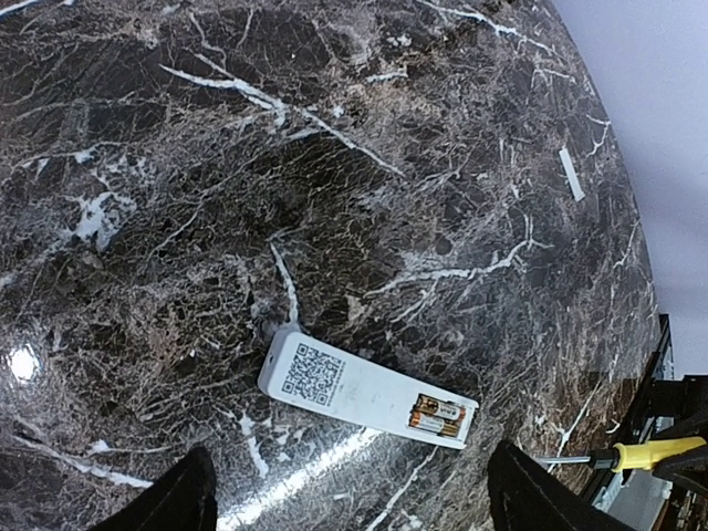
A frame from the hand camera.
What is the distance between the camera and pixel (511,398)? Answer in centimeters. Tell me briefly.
The camera depth at pixel (511,398) is 28.8cm.
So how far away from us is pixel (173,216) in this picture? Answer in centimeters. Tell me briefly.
Pixel (173,216) has a depth from the camera of 17.8cm.
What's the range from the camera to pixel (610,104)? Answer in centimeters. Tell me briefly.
The depth of pixel (610,104) is 53.1cm.
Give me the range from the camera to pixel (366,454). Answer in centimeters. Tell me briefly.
In this image, the depth of pixel (366,454) is roughly 21.6cm.
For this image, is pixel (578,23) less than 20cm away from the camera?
No.
